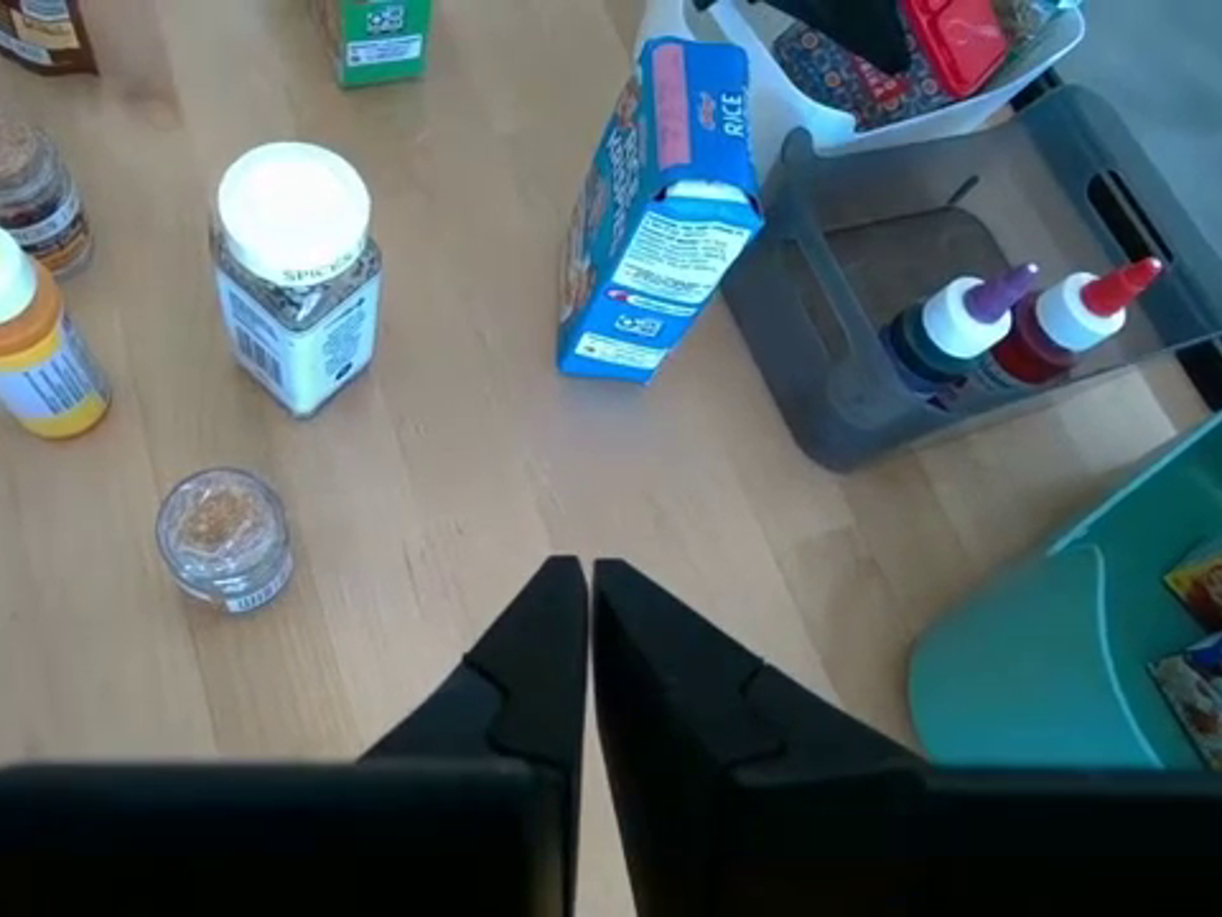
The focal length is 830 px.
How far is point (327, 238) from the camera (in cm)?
24.6
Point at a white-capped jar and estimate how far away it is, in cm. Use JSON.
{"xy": [296, 250], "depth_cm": 24.2}
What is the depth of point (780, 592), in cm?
35.2
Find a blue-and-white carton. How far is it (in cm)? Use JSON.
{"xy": [668, 215], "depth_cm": 26.4}
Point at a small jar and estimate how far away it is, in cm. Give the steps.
Position in the image: (222, 520)
Edges: (169, 569), (283, 512)
Size in pixels = sqrt((283 - 169)^2 + (569 - 512)^2) = 127 px
Actual size ≈ 3.8 cm
Distance = focal length * actual size / size in pixels = 830 * 3.8 / 127 = 24.8 cm
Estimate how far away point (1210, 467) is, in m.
0.411
